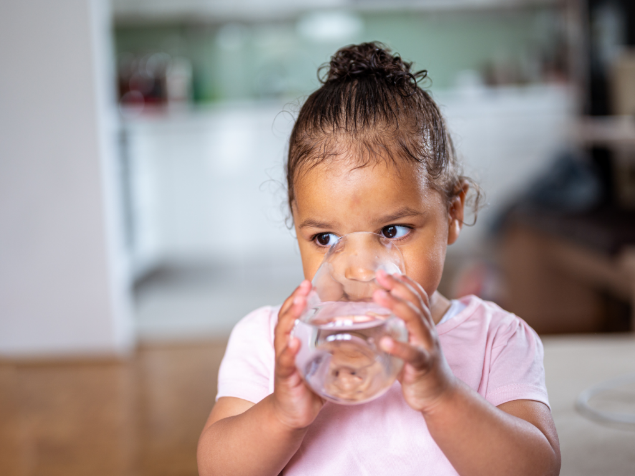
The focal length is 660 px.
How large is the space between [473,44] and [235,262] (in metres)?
2.14

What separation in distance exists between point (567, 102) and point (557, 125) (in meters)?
0.14

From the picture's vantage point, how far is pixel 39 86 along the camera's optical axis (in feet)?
7.55

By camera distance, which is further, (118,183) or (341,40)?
(341,40)

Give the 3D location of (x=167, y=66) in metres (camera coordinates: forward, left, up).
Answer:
(4.13, 0.93, 1.06)

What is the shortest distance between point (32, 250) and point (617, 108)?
2.60 m

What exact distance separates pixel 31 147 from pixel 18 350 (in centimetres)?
75

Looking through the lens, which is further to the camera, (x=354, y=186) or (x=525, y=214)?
(x=525, y=214)

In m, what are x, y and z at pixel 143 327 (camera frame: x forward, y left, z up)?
(2.85, 0.75, -0.38)

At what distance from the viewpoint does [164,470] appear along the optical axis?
1.57 metres

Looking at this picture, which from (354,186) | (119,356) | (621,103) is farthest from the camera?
(621,103)

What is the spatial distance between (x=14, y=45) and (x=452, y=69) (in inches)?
116

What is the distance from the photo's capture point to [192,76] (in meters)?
4.39

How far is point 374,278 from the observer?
0.55 meters

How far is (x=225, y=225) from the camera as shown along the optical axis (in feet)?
13.1

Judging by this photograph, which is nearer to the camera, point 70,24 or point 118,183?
point 70,24

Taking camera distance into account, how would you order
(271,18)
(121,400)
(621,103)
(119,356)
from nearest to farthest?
(121,400) < (119,356) < (621,103) < (271,18)

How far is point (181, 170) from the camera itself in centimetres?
389

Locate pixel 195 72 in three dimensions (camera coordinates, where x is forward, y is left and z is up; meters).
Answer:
(4.44, 0.81, 1.11)

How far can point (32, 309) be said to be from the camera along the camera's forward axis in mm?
2414

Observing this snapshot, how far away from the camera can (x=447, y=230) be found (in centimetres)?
69

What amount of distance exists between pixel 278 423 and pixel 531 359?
27 centimetres

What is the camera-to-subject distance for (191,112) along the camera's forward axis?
398cm
